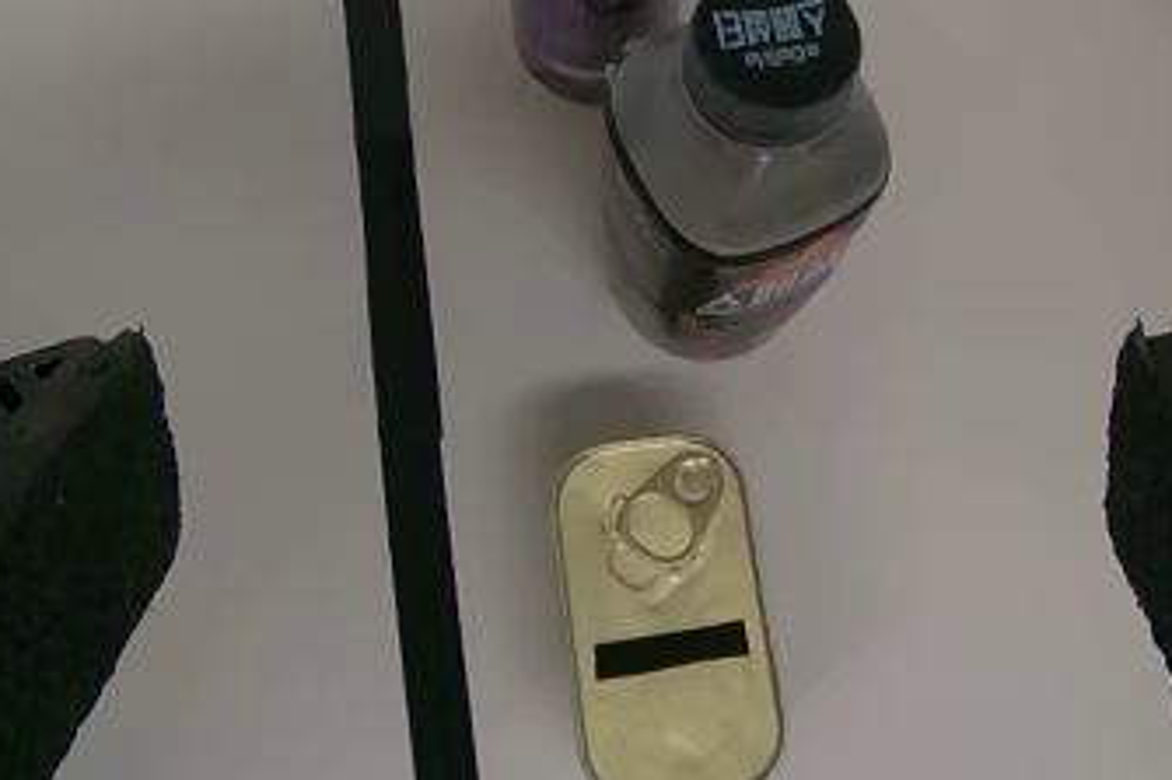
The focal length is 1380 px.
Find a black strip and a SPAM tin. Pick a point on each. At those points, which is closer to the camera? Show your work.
Black strip: pixel (411, 386), depth ~ 44.2 cm
SPAM tin: pixel (669, 620), depth ~ 38.3 cm
Compare the depths: 38.3 < 44.2
Closer: SPAM tin
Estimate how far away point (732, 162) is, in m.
0.330
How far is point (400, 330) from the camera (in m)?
0.448
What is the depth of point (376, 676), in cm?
41.1
